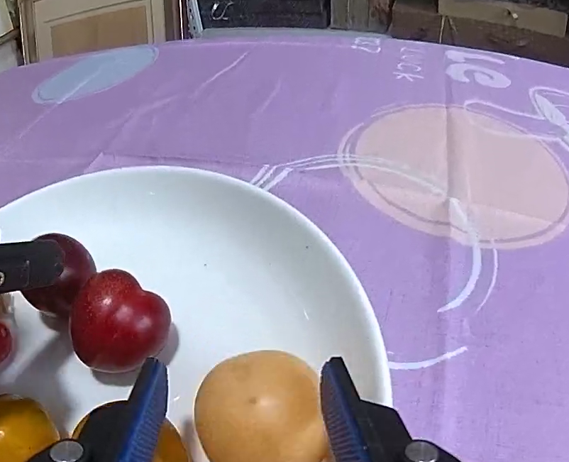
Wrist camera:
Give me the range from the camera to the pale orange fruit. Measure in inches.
Somewhere near 4.8 in.

